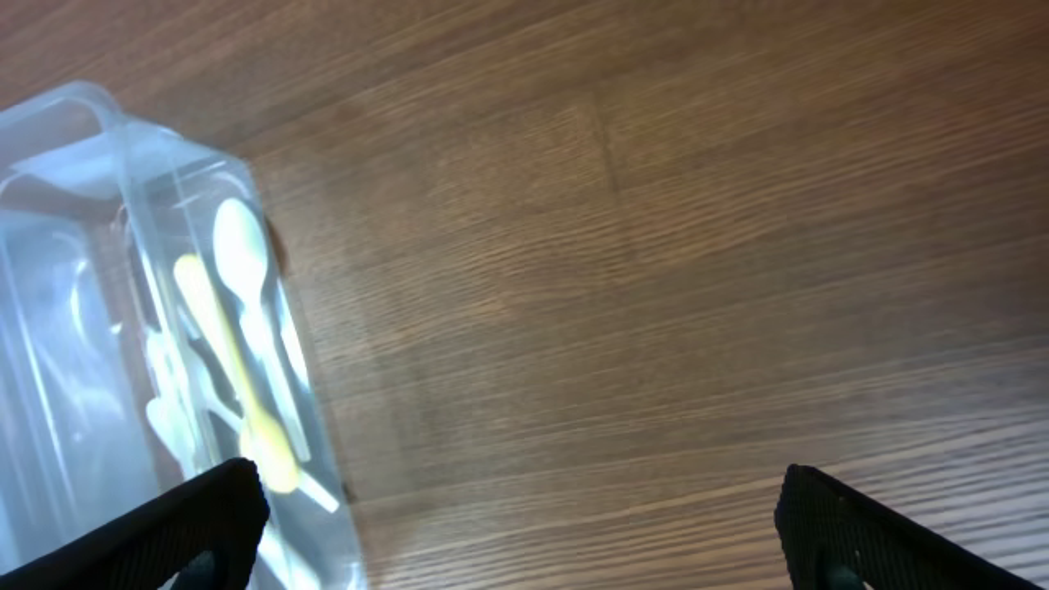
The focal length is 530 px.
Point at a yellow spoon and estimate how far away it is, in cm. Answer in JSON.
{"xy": [264, 440], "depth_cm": 31.7}
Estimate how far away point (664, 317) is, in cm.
28.0
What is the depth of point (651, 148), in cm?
27.8
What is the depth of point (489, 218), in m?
0.298
